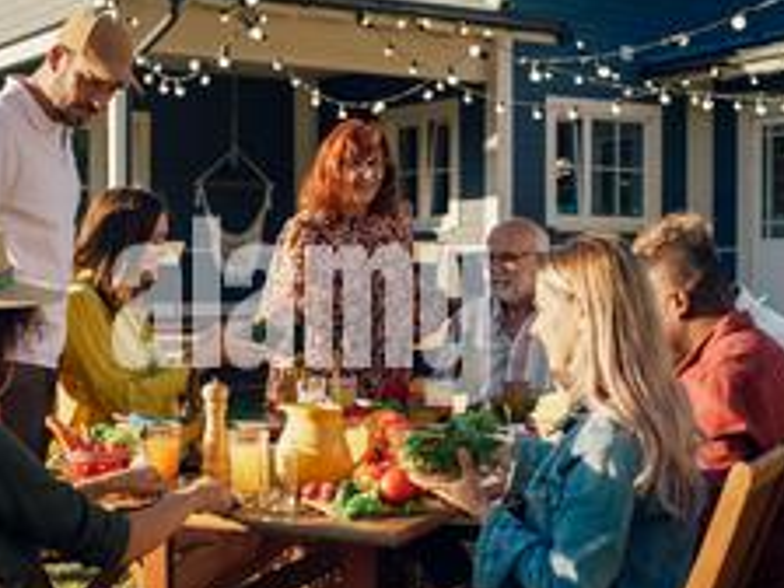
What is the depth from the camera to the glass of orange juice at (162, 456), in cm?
333.6
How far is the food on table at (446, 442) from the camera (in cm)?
298.0
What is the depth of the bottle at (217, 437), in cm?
342.8
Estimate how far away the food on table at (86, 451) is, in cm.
332.2
